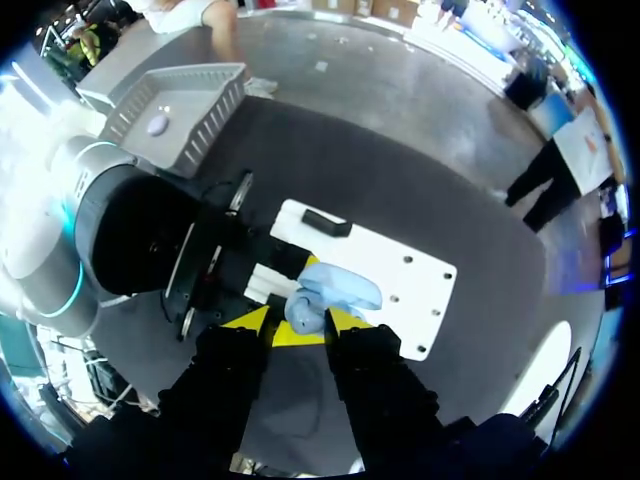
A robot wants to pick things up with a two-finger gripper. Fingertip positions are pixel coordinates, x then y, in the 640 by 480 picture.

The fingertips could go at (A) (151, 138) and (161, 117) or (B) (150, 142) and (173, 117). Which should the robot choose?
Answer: A

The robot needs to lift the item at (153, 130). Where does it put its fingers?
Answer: [[147, 139], [171, 115]]

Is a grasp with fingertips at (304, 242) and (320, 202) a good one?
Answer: Yes

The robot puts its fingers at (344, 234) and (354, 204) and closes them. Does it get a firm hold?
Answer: No

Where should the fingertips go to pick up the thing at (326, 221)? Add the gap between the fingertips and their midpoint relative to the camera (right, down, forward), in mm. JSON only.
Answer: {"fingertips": [[320, 240], [330, 214]], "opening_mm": 40, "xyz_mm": [24, -8, 289]}

